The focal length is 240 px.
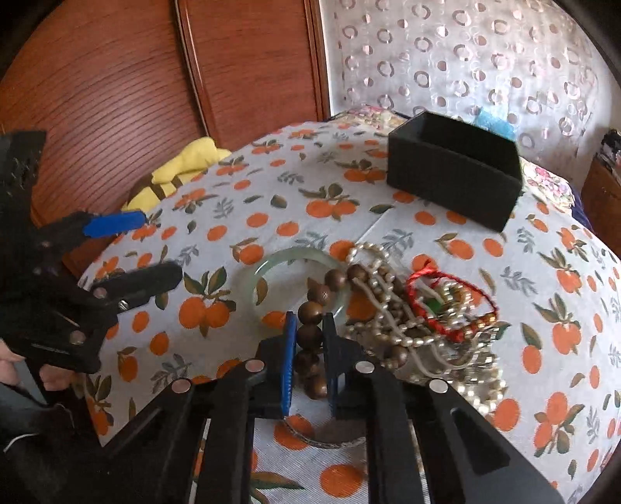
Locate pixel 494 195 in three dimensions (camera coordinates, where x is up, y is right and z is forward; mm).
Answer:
(54, 153, 148)

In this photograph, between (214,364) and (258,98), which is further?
(258,98)

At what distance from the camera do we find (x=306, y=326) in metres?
0.116

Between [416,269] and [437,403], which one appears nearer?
[437,403]

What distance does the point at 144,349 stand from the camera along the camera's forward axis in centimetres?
14.0

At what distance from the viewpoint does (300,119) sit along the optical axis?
42.69 inches

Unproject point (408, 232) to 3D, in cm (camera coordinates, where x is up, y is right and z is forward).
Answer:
(2.3, 8.0, 18.1)

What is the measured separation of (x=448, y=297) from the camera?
0.407 ft

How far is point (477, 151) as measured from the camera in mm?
214

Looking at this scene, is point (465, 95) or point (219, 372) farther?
point (465, 95)

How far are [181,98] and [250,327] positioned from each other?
2.790 feet

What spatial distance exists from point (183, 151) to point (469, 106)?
1968 millimetres

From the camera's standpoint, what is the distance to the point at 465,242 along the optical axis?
166 millimetres

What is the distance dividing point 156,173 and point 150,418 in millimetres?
599

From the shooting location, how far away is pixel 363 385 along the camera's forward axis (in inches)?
2.86

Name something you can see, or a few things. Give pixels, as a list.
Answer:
- brown wooden bead bracelet (311, 310)
- pale green bangle (280, 256)
- red cord bracelet (427, 277)

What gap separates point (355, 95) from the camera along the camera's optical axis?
5.771ft

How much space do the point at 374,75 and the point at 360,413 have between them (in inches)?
88.77
